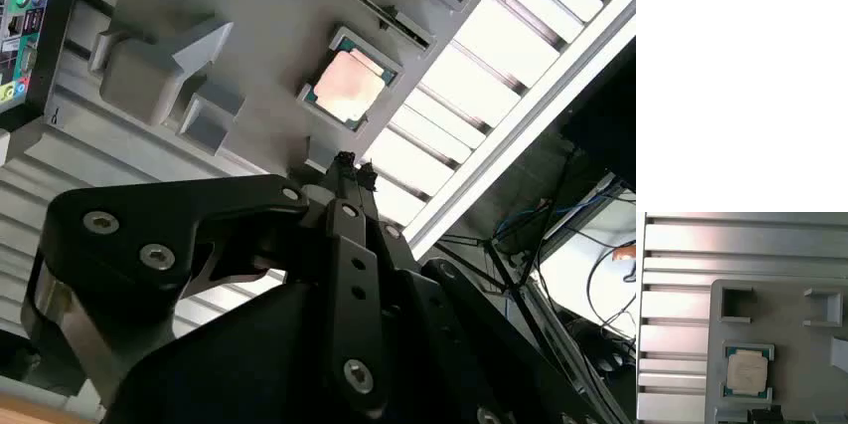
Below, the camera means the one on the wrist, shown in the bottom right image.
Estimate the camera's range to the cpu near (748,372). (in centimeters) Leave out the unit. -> 32.2
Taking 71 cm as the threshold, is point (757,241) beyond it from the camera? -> No.
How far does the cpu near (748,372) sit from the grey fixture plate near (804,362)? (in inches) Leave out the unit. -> 2.6
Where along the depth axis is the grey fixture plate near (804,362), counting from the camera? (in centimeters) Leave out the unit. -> 33.4
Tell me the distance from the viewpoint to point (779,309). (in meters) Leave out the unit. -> 0.335
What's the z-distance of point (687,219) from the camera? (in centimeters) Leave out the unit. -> 34.6
